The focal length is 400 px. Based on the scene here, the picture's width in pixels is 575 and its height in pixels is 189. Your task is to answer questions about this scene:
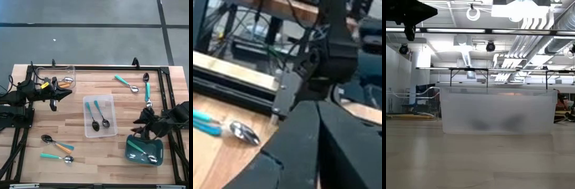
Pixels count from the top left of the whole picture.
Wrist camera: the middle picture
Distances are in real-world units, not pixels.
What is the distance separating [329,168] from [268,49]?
266.4cm

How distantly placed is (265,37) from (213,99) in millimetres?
2271

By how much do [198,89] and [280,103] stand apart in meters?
0.15

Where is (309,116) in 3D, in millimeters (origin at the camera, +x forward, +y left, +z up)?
(95, -5, -5)

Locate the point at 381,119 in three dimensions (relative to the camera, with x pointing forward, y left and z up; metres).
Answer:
(0.817, -0.187, -0.049)

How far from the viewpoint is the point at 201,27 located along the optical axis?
1898 millimetres

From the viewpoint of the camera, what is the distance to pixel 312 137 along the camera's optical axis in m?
0.08

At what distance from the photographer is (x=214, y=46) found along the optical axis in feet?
8.65

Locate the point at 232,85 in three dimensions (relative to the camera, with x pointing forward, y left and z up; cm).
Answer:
(76.6, 10.5, 1.9)

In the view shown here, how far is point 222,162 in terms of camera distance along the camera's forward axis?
0.57 m

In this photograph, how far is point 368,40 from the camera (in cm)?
49.0

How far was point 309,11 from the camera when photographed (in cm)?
163.6

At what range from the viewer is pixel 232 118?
2.234ft

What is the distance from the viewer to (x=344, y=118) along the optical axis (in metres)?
0.09

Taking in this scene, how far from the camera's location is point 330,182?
0.09m
